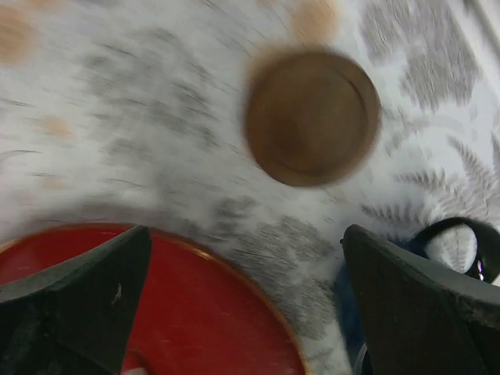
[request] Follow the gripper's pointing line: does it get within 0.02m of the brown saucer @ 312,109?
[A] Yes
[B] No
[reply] [B]
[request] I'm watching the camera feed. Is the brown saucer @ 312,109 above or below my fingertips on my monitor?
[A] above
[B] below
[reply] [A]
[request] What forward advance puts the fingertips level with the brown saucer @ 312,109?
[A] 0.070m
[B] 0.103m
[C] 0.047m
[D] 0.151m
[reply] [B]
